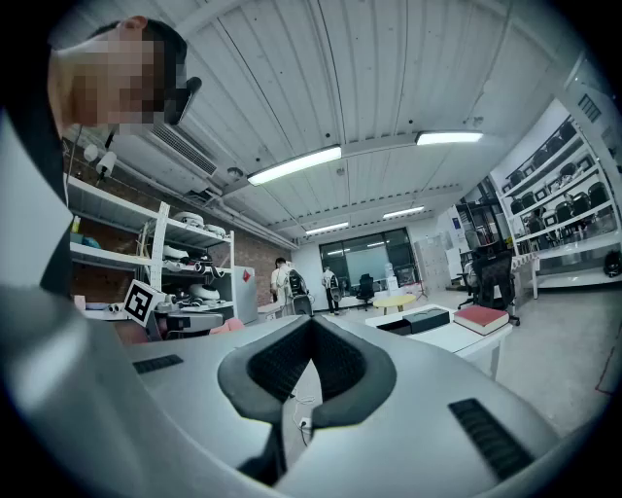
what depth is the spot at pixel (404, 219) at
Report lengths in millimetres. 4794 mm or so.
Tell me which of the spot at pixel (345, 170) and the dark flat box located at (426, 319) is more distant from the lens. Looks like the spot at pixel (345, 170).
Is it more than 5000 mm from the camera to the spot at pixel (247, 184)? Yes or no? No
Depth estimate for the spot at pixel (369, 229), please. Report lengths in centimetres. It's roughly 508.9 cm from the lens.
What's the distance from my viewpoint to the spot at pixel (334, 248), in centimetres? It's about 522.0 cm away.
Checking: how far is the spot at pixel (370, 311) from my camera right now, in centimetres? Its depth is about 395.8 cm.
